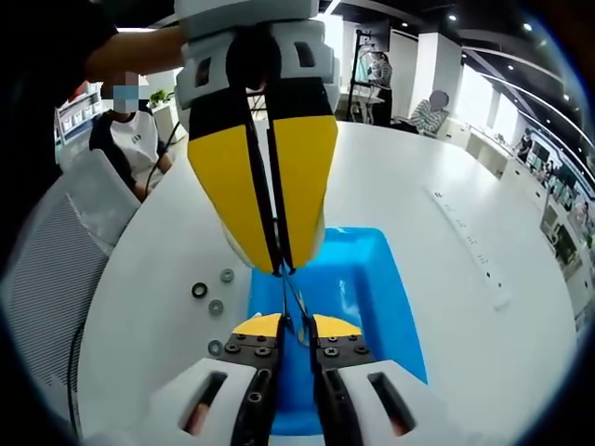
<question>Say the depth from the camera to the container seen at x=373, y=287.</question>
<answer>18.2 cm</answer>
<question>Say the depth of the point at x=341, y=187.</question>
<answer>33.2 cm</answer>
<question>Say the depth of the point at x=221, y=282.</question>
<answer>19.5 cm</answer>
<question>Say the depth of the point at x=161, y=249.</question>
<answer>22.0 cm</answer>
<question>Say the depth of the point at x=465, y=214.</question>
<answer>29.7 cm</answer>
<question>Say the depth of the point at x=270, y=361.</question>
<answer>6.1 cm</answer>
